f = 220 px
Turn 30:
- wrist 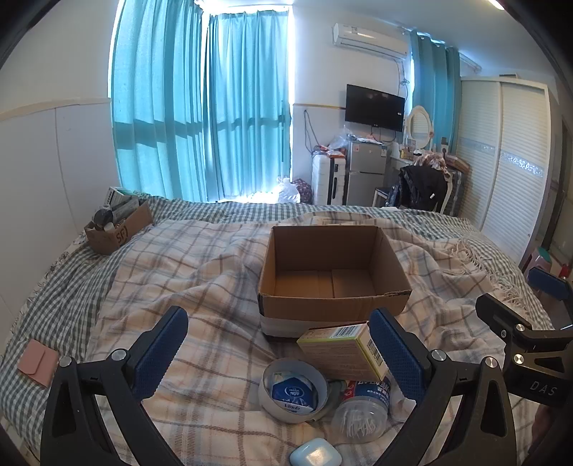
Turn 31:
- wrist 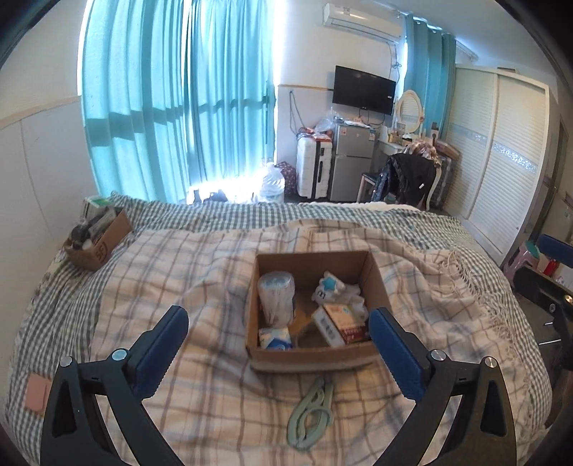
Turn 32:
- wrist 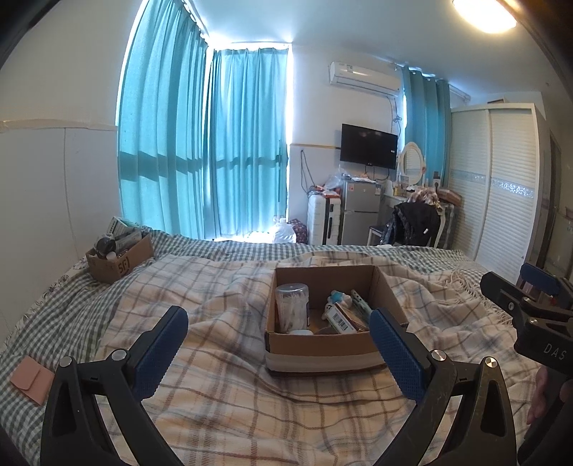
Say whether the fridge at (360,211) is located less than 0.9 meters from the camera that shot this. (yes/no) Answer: No.
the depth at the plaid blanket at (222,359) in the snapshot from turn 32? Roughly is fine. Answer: 0.30 meters.
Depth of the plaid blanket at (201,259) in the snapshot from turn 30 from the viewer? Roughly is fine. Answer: 0.47 meters.
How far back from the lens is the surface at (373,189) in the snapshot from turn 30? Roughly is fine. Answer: 2.06 meters.
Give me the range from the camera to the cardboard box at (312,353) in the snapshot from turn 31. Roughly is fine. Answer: 0.26 meters.
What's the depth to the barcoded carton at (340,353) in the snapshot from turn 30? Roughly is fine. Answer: 0.22 meters.
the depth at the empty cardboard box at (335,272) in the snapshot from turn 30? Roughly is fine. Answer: 0.46 meters.
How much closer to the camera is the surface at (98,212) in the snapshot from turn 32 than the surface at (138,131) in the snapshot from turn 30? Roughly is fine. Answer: 0.29 meters.
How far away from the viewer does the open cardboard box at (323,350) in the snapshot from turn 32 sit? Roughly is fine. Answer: 0.28 meters.
